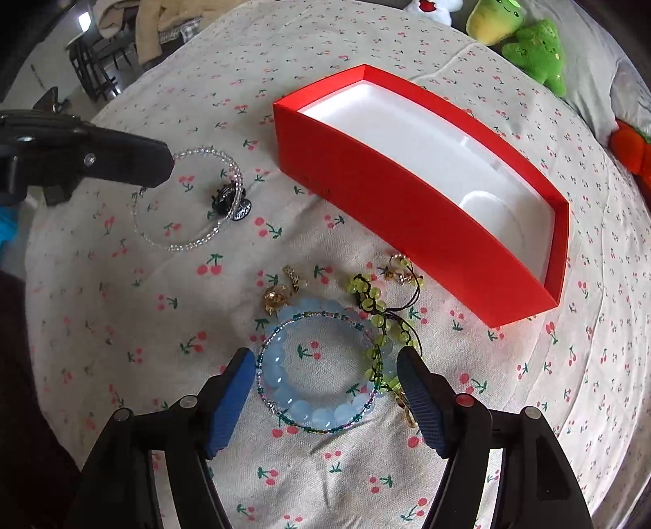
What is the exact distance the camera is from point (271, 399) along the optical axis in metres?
0.112

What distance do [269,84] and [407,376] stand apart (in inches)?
10.71

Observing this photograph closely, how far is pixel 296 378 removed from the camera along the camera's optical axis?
0.119m

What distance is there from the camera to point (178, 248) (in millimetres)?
141

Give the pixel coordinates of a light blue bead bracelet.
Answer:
[285, 379]

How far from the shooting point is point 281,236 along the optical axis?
151 mm

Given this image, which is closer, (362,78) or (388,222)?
(388,222)

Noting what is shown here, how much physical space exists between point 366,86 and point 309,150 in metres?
0.083

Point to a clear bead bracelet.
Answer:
(194,243)

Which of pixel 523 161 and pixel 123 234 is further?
pixel 123 234

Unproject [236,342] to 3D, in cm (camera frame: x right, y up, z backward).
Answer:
(-4.7, -4.1, -12.4)

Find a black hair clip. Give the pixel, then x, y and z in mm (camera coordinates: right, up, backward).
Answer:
(229, 201), at (-59, 40, -145)

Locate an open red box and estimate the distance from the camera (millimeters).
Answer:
(365, 170), 114 millimeters

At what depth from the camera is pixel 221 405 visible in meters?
0.069

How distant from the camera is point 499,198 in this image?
128 mm

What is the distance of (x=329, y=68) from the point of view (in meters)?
0.220

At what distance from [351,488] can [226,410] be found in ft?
0.272

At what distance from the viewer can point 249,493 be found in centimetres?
8.6

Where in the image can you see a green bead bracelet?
(372, 302)

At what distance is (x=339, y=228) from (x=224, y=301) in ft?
0.260

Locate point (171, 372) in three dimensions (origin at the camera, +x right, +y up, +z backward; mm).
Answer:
(-85, -57, -110)
